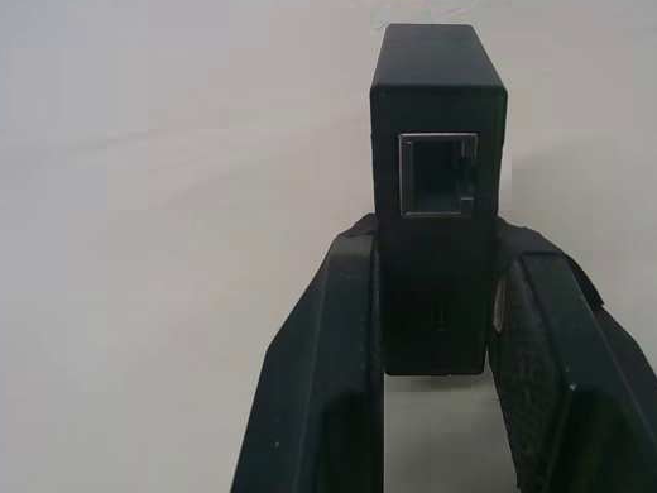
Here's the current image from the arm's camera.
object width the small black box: 2 cm.
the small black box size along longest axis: 7 cm.
